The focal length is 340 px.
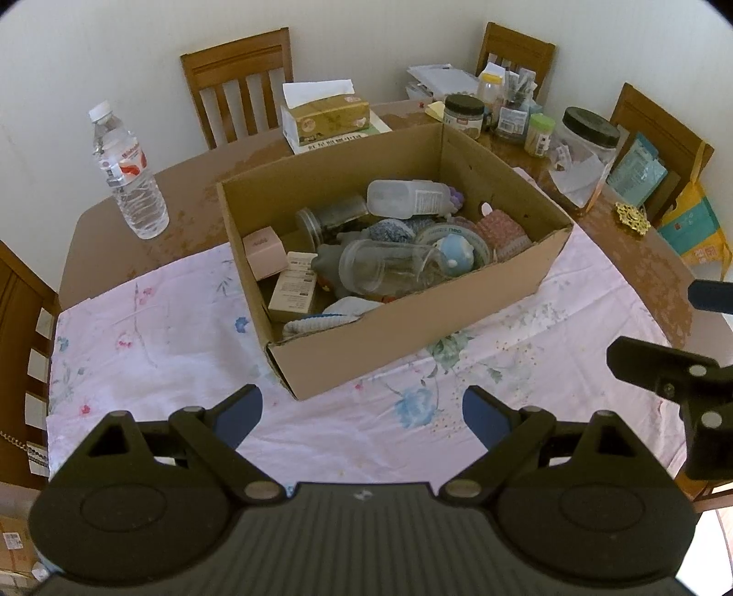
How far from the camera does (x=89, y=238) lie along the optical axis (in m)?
0.441

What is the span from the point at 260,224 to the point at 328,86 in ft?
1.048

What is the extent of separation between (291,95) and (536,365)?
538mm

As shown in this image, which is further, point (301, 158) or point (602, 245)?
point (602, 245)

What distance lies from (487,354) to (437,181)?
25.7 centimetres

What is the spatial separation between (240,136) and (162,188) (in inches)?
28.78

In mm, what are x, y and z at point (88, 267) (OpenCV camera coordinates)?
(-426, -64, 400)

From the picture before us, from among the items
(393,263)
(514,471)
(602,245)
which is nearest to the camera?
(514,471)

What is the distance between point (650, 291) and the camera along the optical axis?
0.341 m

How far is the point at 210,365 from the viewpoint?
0.305 metres

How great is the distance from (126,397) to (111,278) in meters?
0.199

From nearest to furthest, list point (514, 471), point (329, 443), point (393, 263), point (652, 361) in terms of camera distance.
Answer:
point (514, 471) → point (652, 361) → point (329, 443) → point (393, 263)

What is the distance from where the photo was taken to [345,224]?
35.6 cm

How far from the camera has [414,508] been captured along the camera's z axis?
55mm

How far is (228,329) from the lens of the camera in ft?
1.082

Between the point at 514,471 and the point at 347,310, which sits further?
the point at 347,310

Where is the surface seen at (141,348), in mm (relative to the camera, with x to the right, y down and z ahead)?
(-241, 44, 313)

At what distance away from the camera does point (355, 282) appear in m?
0.304

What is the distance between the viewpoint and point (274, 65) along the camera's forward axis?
3.023ft

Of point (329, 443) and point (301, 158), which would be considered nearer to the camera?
point (329, 443)

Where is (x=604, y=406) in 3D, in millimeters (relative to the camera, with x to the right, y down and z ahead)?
(237, 97, 264)

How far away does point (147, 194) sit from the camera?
378 millimetres

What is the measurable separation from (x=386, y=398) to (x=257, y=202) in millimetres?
243
